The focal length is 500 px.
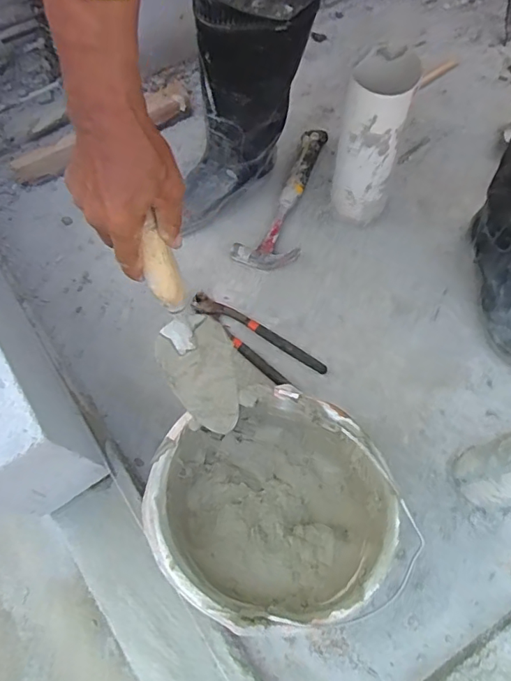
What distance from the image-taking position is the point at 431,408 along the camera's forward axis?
705 millimetres

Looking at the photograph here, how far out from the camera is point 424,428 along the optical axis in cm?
69.3

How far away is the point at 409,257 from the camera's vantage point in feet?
2.692

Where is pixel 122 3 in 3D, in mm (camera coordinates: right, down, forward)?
(-85, -217, 323)

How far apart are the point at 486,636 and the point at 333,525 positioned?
22.3cm

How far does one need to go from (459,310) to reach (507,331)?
76mm

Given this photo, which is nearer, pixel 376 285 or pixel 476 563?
pixel 476 563

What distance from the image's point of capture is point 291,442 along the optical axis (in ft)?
2.045

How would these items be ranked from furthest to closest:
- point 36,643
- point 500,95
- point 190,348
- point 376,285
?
point 500,95 → point 376,285 → point 36,643 → point 190,348

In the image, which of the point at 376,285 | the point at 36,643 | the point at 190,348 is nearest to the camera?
the point at 190,348

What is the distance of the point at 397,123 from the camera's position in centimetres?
61.5

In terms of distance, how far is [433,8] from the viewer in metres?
1.037

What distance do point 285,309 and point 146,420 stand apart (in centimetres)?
26.3

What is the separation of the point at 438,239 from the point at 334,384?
323 millimetres

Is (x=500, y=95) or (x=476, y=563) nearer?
(x=476, y=563)

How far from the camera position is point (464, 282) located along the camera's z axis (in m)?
0.790

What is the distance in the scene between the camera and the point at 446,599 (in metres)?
0.610

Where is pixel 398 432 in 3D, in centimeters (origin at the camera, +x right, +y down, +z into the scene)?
(19.7, 12.6, 69.3)

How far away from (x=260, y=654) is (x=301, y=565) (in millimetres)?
143

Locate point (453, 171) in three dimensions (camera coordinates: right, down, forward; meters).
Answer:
(0.353, -0.302, 0.898)

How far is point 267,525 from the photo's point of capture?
573mm

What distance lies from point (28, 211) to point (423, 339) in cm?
67.0
